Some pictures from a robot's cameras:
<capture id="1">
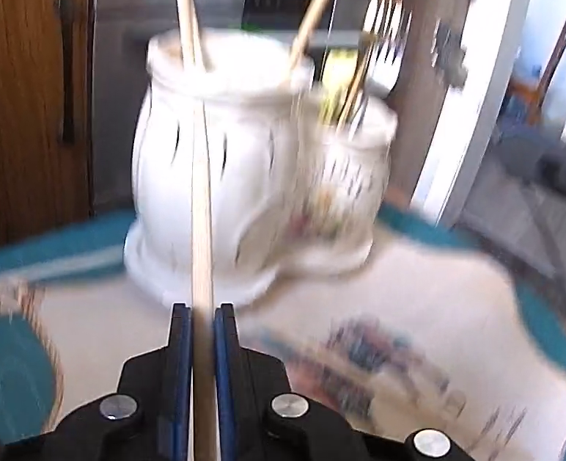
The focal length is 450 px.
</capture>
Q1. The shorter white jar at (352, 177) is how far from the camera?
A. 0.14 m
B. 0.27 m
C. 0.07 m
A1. B

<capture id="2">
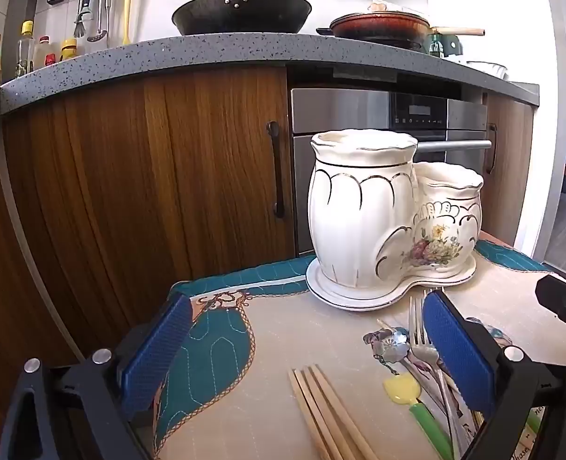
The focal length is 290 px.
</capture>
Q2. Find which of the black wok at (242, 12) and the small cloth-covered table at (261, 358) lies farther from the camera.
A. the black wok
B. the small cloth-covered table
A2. A

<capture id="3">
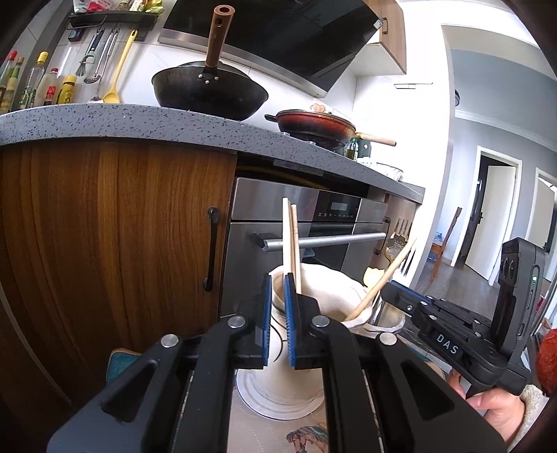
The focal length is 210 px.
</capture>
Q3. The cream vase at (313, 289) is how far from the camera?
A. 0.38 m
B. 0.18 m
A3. B

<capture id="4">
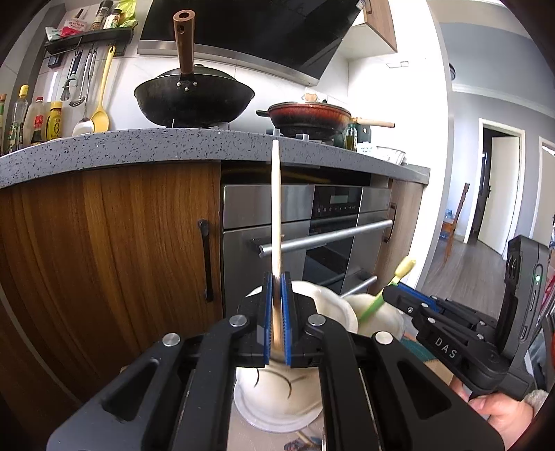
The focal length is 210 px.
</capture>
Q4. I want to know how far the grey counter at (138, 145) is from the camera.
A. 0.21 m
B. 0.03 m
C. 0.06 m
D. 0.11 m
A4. A

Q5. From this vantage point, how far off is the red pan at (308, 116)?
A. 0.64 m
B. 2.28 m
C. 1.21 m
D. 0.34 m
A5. A

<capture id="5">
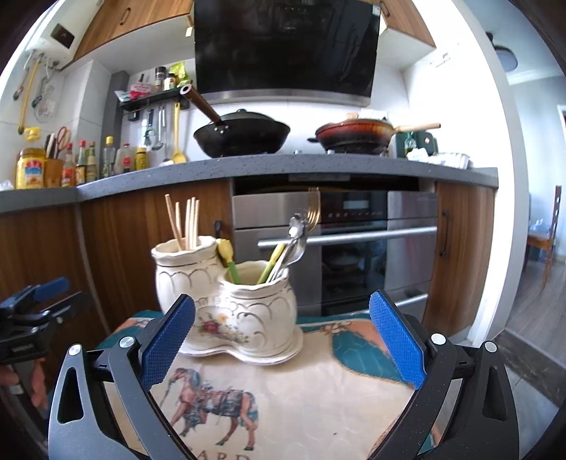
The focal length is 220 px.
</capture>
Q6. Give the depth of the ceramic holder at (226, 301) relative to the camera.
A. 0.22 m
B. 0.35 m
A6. A

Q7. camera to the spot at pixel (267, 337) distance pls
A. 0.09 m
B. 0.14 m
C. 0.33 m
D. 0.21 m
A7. D

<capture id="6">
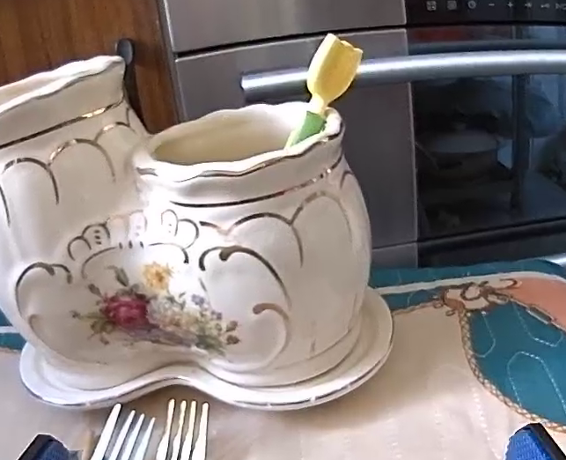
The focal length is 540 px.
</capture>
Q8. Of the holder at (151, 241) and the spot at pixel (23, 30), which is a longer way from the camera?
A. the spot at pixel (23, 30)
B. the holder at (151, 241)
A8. A

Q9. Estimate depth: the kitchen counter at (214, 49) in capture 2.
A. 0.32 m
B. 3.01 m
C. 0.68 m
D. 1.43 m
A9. A

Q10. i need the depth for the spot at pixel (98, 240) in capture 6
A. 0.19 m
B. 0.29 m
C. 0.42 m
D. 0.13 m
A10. A

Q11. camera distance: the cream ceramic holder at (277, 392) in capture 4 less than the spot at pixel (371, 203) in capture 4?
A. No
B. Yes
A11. B

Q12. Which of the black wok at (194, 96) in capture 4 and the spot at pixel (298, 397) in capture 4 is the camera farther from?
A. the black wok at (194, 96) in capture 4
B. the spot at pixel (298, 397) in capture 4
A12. A

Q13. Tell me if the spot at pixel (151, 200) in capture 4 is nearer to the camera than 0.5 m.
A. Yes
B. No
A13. A

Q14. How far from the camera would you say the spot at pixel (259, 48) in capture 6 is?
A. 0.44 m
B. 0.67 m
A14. A

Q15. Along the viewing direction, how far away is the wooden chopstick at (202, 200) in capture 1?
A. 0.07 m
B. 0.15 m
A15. B

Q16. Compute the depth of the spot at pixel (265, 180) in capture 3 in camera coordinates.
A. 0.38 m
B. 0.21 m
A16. A

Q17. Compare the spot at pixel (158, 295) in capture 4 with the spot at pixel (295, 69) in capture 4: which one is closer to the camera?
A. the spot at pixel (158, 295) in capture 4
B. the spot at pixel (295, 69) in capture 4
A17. A

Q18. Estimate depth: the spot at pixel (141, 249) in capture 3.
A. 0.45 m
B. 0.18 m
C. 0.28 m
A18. C

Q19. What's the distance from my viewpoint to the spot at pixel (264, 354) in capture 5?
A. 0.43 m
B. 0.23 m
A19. B

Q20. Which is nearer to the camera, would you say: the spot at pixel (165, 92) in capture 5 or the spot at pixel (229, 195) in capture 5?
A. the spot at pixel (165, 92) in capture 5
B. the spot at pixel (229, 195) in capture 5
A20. B

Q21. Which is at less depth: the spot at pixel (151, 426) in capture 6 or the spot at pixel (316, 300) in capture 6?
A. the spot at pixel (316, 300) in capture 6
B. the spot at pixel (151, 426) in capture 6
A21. A

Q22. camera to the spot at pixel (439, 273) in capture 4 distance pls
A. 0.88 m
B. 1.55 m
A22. B

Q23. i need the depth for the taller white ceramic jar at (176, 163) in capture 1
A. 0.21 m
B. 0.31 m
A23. A

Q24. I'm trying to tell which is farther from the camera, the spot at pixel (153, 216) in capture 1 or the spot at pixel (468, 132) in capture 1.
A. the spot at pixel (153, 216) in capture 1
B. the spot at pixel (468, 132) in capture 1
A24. B

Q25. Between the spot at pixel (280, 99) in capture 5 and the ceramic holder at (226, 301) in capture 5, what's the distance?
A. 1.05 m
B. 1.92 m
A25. A

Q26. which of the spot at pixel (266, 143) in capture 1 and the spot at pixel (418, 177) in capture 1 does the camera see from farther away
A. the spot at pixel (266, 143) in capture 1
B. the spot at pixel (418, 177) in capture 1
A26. B

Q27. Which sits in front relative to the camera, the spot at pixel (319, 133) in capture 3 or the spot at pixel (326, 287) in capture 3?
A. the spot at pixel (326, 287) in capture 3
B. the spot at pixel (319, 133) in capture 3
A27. A

